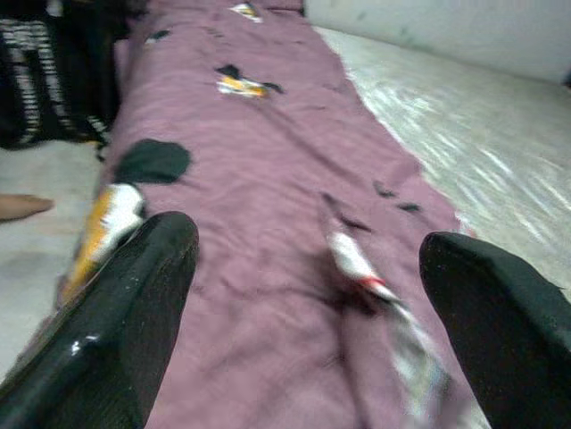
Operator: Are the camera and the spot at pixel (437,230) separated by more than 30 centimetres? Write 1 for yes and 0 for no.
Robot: 1
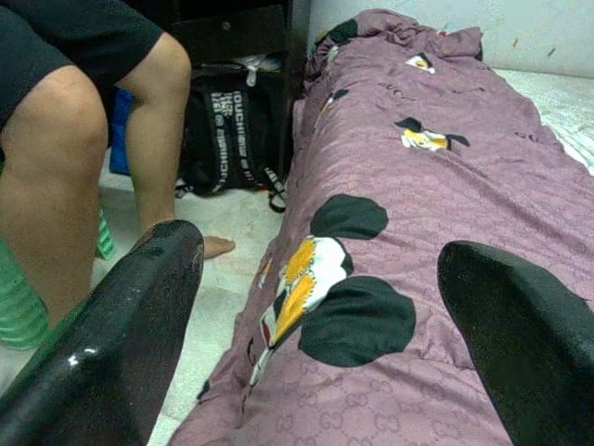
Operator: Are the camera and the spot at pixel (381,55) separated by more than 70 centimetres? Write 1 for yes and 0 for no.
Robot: 1
